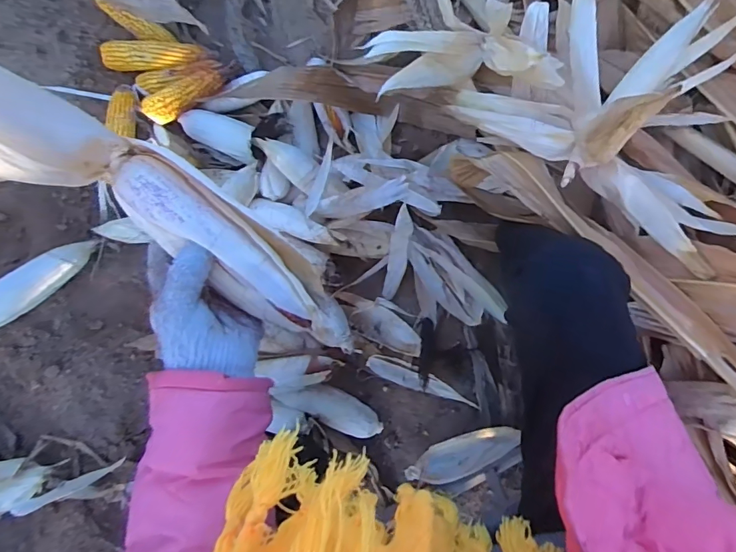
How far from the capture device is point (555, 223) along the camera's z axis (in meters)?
0.56

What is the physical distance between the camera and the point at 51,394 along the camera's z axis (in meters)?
0.80

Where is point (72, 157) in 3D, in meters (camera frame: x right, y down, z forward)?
(-0.207, -0.084, 0.343)

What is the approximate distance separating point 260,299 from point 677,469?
0.39m

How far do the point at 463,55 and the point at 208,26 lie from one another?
23.78 inches

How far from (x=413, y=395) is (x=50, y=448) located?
1.937ft

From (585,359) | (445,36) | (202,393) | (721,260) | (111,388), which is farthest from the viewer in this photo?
(111,388)

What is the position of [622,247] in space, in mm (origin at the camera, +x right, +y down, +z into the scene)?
(321, -36, 534)

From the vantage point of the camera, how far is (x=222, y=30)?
3.157ft

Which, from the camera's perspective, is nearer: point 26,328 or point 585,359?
point 585,359

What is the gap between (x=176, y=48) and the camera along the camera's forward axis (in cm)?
89.1

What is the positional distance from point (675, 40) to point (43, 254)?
100.2cm

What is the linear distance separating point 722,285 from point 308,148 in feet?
2.30

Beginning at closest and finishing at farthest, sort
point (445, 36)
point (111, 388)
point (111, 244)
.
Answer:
1. point (445, 36)
2. point (111, 388)
3. point (111, 244)

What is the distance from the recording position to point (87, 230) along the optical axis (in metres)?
0.89

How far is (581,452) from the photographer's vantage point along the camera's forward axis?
0.923ft

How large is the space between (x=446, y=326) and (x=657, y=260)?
0.38m

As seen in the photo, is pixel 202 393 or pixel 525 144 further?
pixel 525 144

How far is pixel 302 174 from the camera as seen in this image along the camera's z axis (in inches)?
31.55

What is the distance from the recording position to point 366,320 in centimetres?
84.7

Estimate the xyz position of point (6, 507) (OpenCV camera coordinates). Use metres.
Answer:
(-0.554, 0.359, 0.759)

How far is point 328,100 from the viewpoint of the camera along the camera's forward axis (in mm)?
818

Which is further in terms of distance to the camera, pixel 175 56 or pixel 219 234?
pixel 175 56
